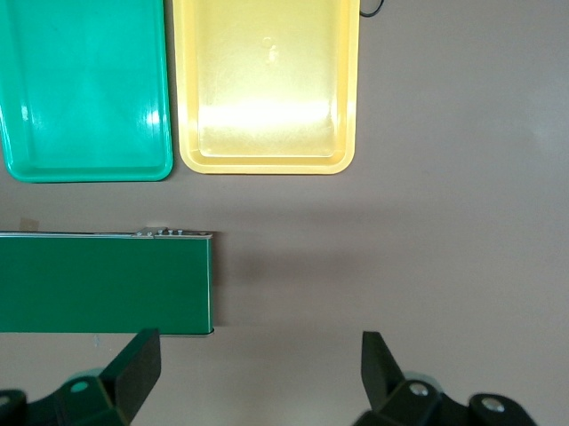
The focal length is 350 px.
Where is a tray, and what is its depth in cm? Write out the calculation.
Location: (268, 67)
Edges: (177, 86), (356, 86)
Size in the image = 356 − 177 = 179 px
True size ≈ 26.5 cm
Depth = focal length × true size ÷ size in the image = 350 × 26.5 ÷ 179 = 51.8 cm
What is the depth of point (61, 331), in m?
0.51
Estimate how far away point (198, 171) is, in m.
0.53
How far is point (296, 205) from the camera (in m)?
0.56
